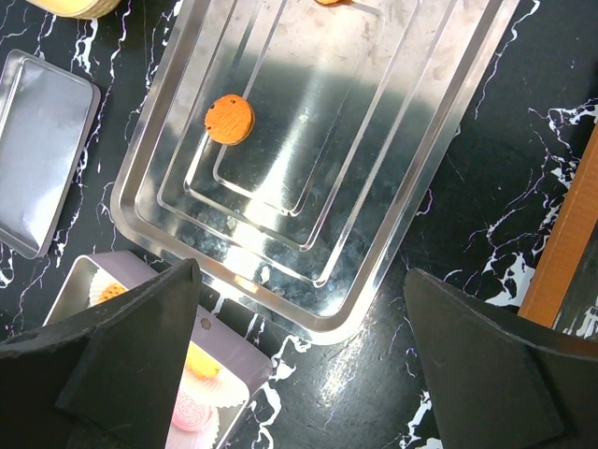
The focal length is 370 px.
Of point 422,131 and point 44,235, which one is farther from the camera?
point 44,235

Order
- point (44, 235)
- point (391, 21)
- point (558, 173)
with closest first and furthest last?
point (558, 173) → point (391, 21) → point (44, 235)

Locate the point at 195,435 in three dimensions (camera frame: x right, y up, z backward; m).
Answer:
(-0.096, -0.186, -0.326)

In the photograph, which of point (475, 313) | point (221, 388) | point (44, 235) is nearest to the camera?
point (475, 313)

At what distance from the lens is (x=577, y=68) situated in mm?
253

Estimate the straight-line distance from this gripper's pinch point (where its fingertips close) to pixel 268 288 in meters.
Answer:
0.174

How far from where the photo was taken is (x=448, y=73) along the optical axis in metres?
0.274

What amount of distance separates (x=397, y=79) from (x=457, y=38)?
51mm

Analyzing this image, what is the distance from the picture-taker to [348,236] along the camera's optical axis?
0.978ft

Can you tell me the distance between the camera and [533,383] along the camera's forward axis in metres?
0.064

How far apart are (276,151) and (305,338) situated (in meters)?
0.158

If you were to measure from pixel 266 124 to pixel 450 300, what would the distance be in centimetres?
24.9

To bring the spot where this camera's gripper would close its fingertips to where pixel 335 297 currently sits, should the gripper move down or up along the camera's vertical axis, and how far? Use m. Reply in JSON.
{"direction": "down", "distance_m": 0.038}

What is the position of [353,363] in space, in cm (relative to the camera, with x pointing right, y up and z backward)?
(4.2, -11.1, -30.0)

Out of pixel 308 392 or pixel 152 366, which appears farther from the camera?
pixel 308 392

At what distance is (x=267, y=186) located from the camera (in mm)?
315

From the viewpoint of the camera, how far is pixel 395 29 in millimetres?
283

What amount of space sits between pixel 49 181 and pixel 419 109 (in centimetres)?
36.7

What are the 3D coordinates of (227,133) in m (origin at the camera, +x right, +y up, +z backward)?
(-0.065, 0.082, -0.315)

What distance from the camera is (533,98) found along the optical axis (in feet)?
0.854

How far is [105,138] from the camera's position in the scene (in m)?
0.360

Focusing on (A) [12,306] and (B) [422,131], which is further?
(A) [12,306]

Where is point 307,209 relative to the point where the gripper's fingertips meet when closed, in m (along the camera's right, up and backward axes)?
(0.006, 0.036, -0.157)

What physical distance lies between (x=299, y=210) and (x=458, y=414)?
0.739ft

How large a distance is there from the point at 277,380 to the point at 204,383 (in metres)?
0.065

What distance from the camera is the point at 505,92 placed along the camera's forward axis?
0.870 ft

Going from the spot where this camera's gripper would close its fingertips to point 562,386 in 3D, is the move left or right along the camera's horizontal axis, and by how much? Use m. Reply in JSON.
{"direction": "right", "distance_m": 0.043}
